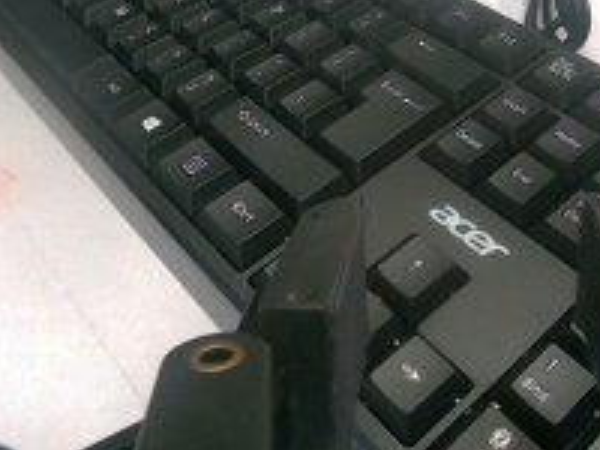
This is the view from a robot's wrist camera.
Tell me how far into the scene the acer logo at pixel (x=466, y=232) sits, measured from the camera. Approximately 15.7 centimetres.
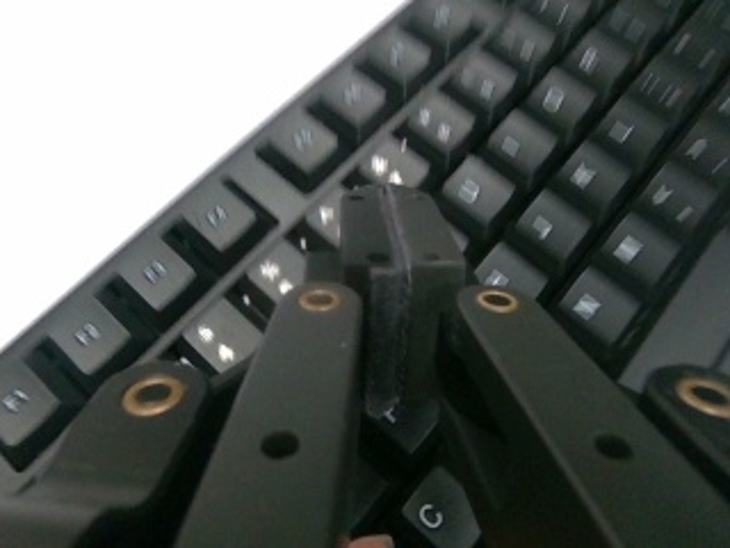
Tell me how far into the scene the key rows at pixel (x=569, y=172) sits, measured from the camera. Approximately 12.5 centimetres.
